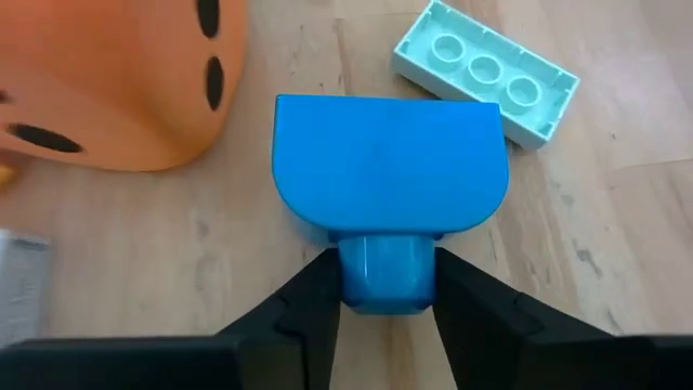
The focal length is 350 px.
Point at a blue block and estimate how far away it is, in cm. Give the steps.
Position in the image: (391, 164)
Opposite edges: (285, 201), (494, 210)
Span in pixels = √((494 − 285)² + (210 − 201)²) = 209 px
Real span ≈ 5.1 cm
Distance from the camera = focal length × real span ÷ span in pixels = 350 × 5.1 ÷ 209 = 8.5 cm
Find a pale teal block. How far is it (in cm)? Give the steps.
Position in the image: (453, 55)
Opposite edges: (409, 31), (560, 117)
Span in pixels = √((560 − 409)² + (117 − 31)²) = 174 px
Real span ≈ 6.2 cm
Distance from the camera = focal length × real span ÷ span in pixels = 350 × 6.2 ÷ 174 = 12.5 cm
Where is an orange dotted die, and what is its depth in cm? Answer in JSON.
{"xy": [121, 68], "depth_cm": 7.1}
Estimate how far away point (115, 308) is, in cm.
10.8
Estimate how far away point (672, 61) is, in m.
0.150
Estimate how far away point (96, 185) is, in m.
0.120
